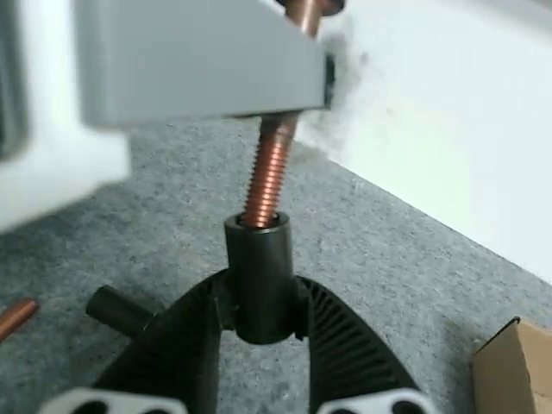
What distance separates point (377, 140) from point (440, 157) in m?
0.07

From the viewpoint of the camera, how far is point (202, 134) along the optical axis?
0.41 metres

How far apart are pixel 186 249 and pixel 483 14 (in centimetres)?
32.8

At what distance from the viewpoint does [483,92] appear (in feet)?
1.22

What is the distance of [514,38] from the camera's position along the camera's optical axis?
345mm

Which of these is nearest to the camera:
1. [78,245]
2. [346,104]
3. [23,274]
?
[23,274]

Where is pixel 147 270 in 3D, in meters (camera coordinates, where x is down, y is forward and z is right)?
(0.039, 0.244, -0.086)

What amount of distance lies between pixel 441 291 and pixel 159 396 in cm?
30.8

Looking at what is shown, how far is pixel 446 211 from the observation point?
1.415 ft

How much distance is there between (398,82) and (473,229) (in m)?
0.18

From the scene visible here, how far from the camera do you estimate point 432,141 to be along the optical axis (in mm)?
410

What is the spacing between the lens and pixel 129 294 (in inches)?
8.87

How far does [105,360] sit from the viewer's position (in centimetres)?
19.1

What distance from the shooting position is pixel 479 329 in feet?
1.02

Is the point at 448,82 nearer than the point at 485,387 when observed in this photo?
No

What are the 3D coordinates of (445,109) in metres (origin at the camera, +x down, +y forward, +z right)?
(-0.098, 0.393, 0.161)

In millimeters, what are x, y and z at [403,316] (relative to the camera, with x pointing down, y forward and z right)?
(82, 290, 87)

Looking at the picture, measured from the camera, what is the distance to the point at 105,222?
10.35 inches

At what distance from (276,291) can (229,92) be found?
6.5 cm

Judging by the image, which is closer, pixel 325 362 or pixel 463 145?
pixel 325 362

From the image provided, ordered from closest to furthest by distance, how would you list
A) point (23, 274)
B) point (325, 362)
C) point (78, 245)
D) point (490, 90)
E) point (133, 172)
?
point (325, 362) < point (23, 274) < point (78, 245) < point (133, 172) < point (490, 90)

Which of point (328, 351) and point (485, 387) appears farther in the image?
point (485, 387)
